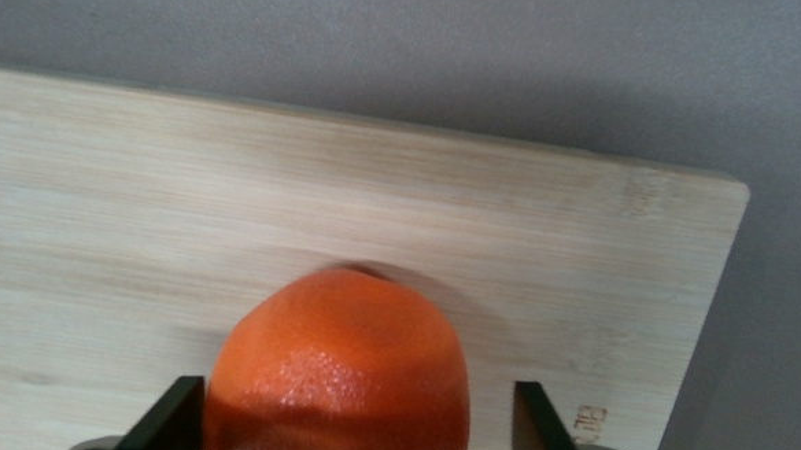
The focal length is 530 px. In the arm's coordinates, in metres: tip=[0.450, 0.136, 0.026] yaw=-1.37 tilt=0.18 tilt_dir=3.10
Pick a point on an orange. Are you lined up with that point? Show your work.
Orange: pixel (336, 401)
Spot straight below the gripper: (360, 411)
Offset right in the picture ≈ -0.001 m
Offset up in the picture ≈ 0.028 m
Picture right, in the arm's axes = (cos(yaw), sin(yaw)) = (cos(-1.37), sin(-1.37)) = (0.199, -0.980)
Picture up, in the arm's axes = (-sin(yaw), cos(yaw)) = (0.980, 0.199)
Move = offset right · picture right + offset up · picture up = -0.001 · (0.199, -0.980) + 0.028 · (0.980, 0.199) = (0.027, 0.007) m
Goal = tip + move = (0.450, 0.136) + (0.027, 0.007) = (0.477, 0.143) m
Distance to move = √(0.027² + 0.007²) = 0.028 m
Lined up (within 0.02 m)? 0.028 ≥ 0.02, so no
